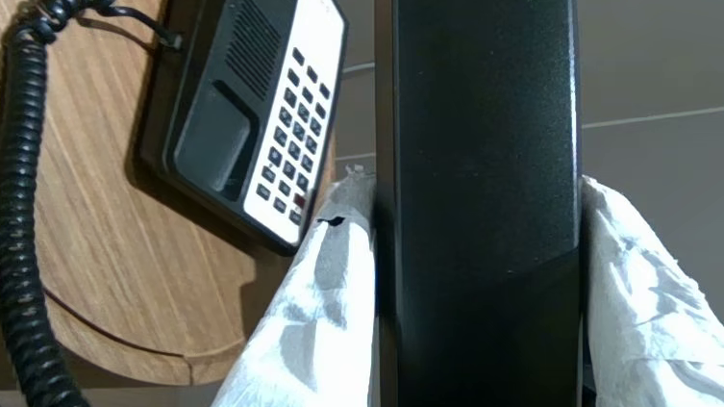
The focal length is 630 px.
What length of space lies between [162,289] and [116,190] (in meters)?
0.063

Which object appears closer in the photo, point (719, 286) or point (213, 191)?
point (213, 191)

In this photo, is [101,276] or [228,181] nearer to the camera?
[101,276]

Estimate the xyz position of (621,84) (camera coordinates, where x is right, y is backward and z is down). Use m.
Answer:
(0.433, -1.008, -0.196)

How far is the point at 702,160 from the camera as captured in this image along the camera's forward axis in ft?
3.481

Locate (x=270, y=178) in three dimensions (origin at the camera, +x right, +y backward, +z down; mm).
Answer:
(-59, -428, -16)

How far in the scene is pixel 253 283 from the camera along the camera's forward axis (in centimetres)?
46.8

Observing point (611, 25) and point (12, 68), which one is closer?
point (12, 68)

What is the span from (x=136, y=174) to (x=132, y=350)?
3.80 inches

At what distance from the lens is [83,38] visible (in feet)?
1.117

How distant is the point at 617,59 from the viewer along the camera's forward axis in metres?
0.943

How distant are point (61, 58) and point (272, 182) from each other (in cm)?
14.9

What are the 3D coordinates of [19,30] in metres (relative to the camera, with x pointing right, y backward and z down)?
(-0.150, -0.294, -0.076)

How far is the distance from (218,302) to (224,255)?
0.107 feet

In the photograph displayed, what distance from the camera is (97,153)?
339 mm

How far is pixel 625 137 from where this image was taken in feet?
3.734

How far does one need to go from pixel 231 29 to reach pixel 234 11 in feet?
0.039

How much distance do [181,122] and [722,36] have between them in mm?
834

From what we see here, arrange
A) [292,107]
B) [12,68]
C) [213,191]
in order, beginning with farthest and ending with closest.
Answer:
[292,107]
[213,191]
[12,68]

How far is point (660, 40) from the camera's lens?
0.896 metres

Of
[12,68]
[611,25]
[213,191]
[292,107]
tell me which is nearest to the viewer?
[12,68]

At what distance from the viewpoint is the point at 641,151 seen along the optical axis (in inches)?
43.96

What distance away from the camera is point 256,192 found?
0.413 metres
